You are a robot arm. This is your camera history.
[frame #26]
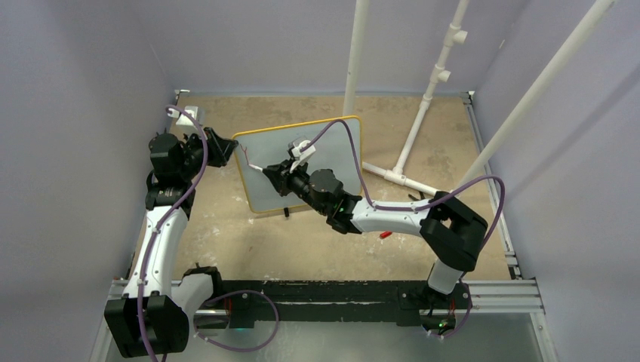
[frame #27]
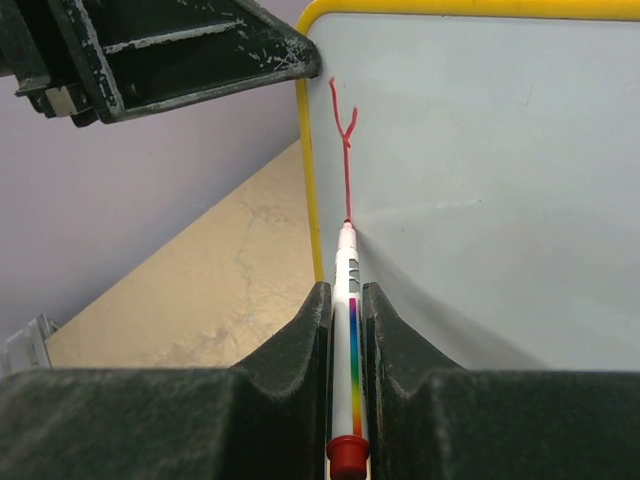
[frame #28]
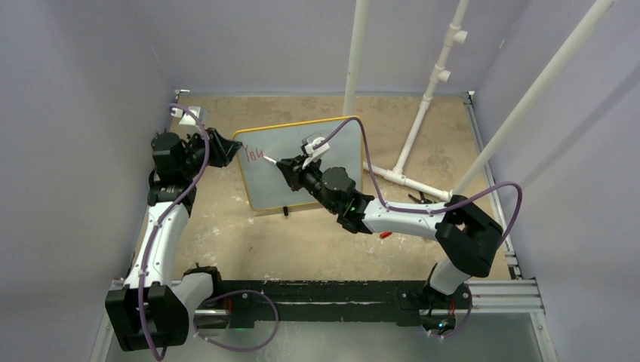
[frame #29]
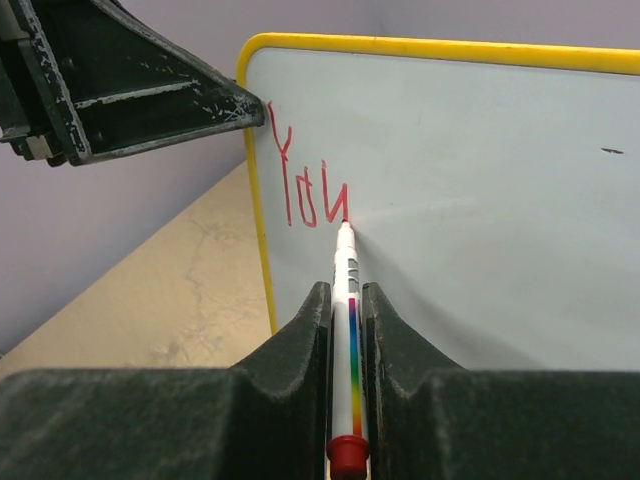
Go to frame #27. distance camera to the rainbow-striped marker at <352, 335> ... 120 millimetres.
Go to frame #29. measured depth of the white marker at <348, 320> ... 127 millimetres.
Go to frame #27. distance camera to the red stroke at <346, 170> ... 205 millimetres.
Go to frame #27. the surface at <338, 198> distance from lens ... 218 millimetres.
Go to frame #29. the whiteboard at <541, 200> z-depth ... 146 millimetres.
